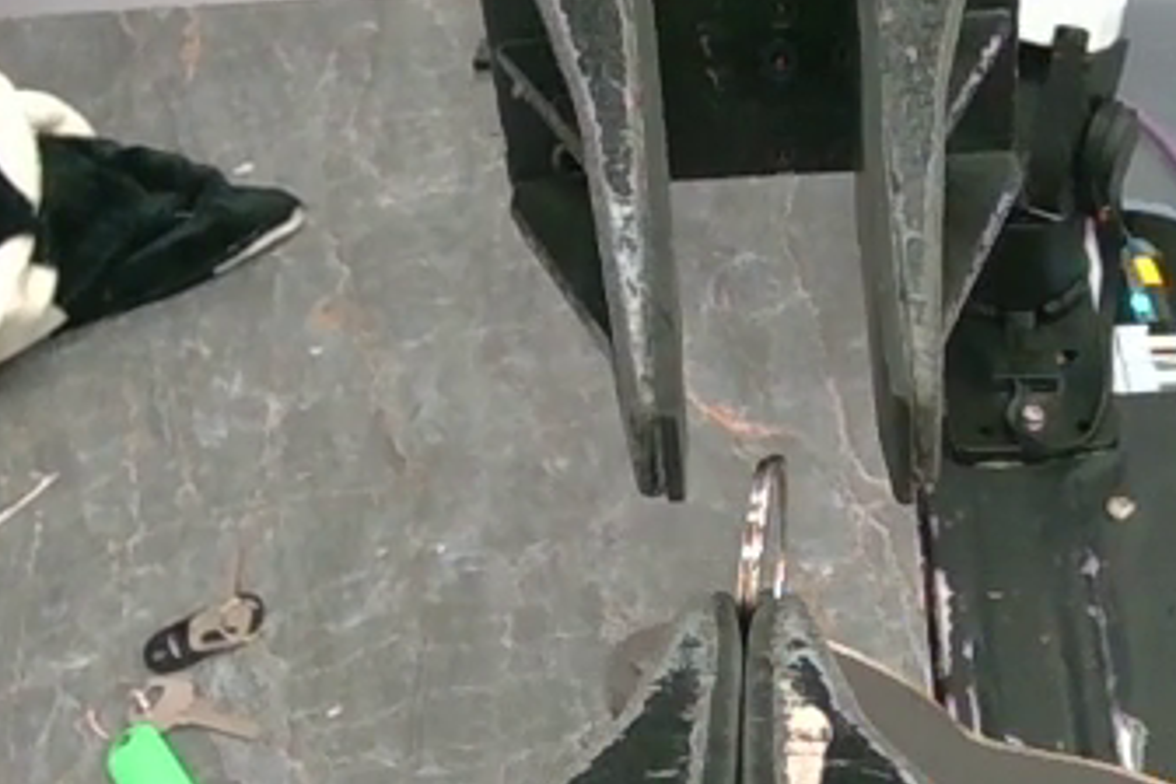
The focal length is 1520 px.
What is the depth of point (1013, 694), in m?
0.56
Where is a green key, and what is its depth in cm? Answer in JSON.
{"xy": [152, 782], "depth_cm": 54.9}
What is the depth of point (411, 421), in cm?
65.7
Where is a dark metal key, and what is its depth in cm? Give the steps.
Location: (201, 631)
Edge pixels: (145, 664), (265, 607)
Size in pixels = sqrt((265 - 145)^2 + (664 - 607)^2) = 133 px
Actual size ≈ 5.0 cm
Distance from the camera = focal length * actual size / size in pixels = 1520 * 5.0 / 133 = 57.1 cm
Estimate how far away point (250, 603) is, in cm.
60.1
